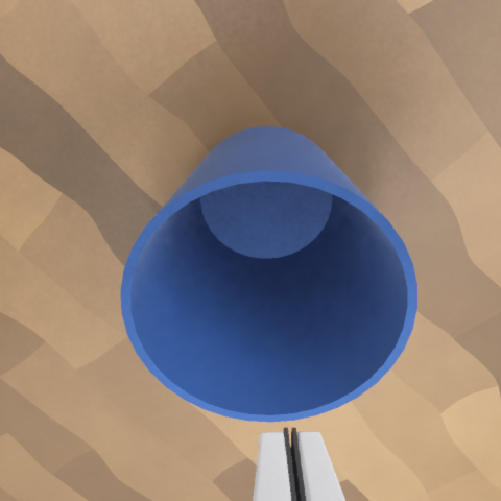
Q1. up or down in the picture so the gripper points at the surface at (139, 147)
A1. Up.

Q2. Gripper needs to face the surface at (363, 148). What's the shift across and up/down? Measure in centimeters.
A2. Right 4.3 cm; up 2.0 cm.

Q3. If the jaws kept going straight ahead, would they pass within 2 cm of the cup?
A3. No.

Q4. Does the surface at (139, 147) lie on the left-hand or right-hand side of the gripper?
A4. Left.

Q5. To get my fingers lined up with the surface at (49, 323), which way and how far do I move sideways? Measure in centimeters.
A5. Left 10.2 cm.

